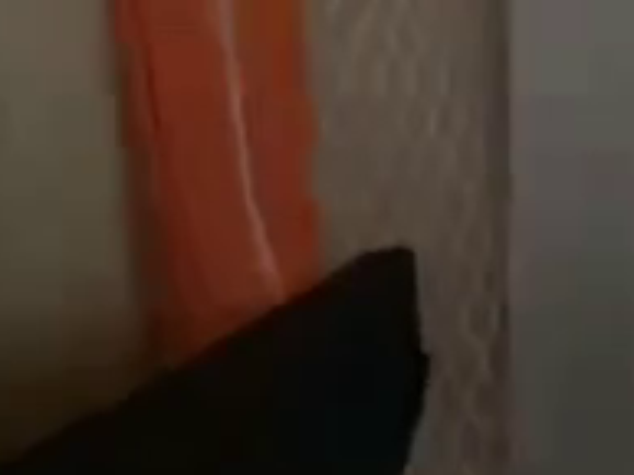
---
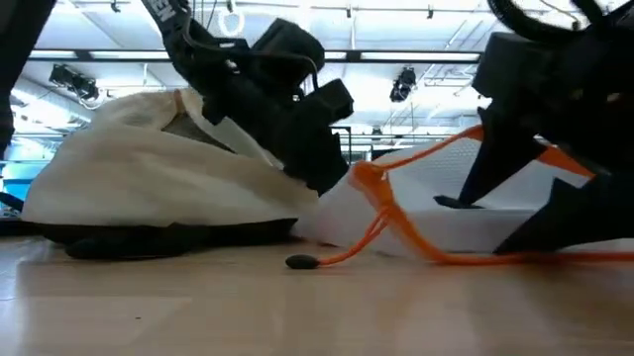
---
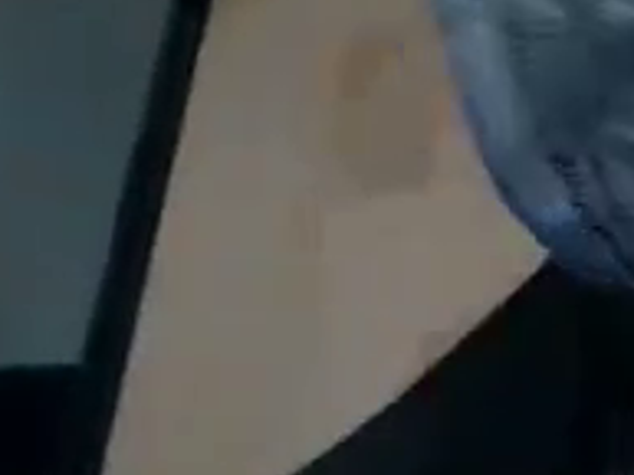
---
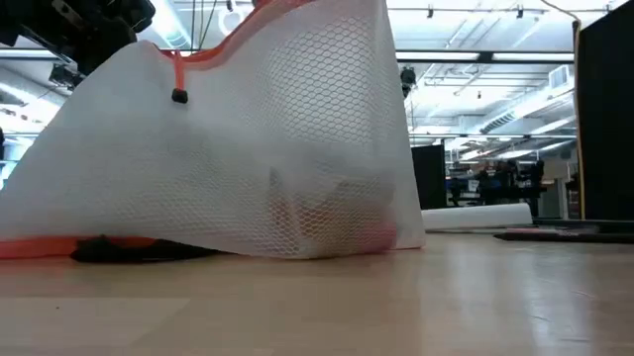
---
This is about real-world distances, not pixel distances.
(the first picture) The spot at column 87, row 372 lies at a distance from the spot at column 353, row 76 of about 3.3 cm.
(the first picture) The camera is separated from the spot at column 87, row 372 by 9.0 cm.
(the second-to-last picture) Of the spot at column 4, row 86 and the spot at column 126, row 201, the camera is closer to the spot at column 126, row 201.
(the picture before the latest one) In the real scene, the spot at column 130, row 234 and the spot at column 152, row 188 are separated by 2.2 cm, point to point.
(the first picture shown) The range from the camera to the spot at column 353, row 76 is 9.8 cm.
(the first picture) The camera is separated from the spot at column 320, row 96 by 9.6 cm.
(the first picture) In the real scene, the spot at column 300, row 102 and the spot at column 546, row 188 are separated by 2.5 cm, point to point.
